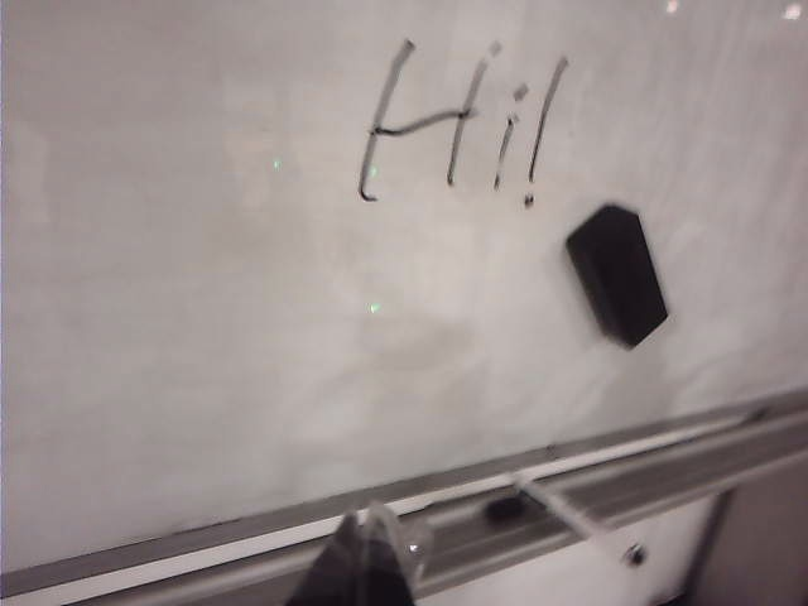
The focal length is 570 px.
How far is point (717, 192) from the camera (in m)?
0.485
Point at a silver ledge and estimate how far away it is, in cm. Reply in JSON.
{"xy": [594, 487], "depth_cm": 52.6}
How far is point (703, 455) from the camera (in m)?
0.597
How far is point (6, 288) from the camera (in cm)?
27.8
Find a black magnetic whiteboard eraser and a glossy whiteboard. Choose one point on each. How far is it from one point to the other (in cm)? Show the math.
Black magnetic whiteboard eraser: pixel (617, 274), depth ≈ 44.4 cm
Glossy whiteboard: pixel (190, 291), depth ≈ 32.0 cm
Gap across the image ≈ 28.3 cm
Depth gap = 44.4 − 32.0 = 12.4 cm
Total distance = √(gap across the image² + depth gap²) = √(28.3² + 12.4²) = 30.9 cm
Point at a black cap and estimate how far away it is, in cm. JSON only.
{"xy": [506, 509], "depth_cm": 49.4}
